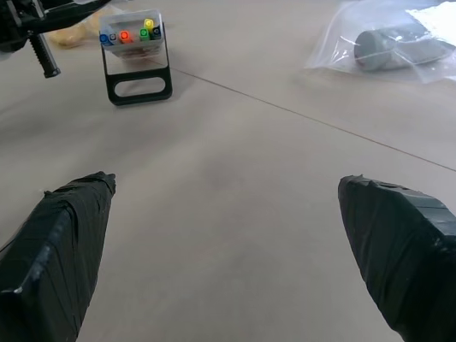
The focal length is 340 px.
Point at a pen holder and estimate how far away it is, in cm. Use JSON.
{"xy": [132, 37], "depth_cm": 38.2}
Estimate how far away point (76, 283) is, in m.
0.07
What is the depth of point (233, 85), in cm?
42.4
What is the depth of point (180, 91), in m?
0.42
